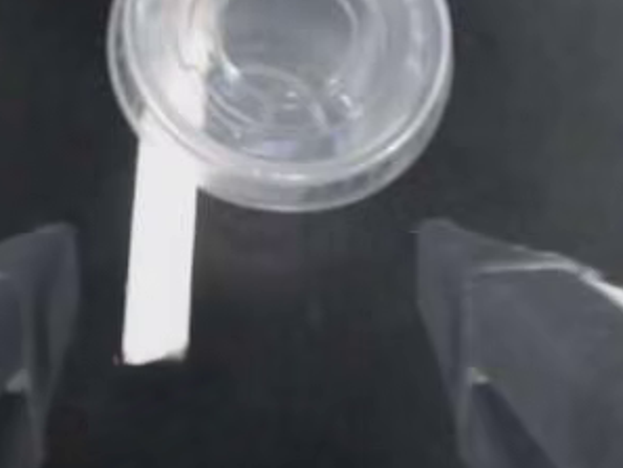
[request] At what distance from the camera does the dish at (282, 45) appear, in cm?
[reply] approx. 17.7 centimeters
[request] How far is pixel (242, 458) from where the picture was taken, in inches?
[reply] approx. 7.4 inches
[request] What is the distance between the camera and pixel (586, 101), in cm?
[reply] approx. 21.2 centimeters
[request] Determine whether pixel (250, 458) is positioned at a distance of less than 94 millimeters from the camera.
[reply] no
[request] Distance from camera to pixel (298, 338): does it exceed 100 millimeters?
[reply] yes
